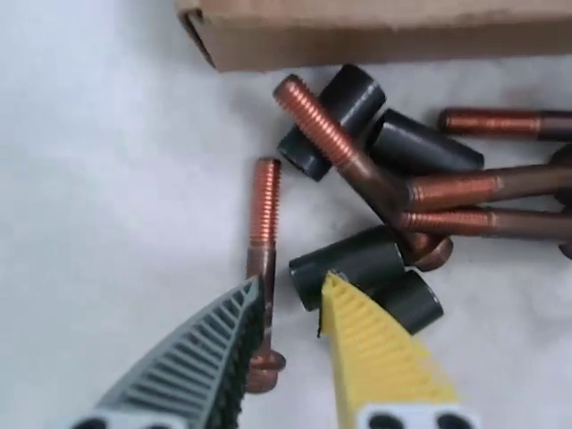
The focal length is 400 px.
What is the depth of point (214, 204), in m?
0.16
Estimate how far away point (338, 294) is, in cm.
12.1
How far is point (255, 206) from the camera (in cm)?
15.0
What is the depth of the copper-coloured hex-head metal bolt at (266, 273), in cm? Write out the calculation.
Actual span ≈ 8.4 cm
Opposite edges: (266, 158), (266, 391)
Apparent span = 391 - 158 = 233 px
Distance from the camera = focal length · actual span / apparent span = 400 · 8.4 / 233 = 14.4 cm
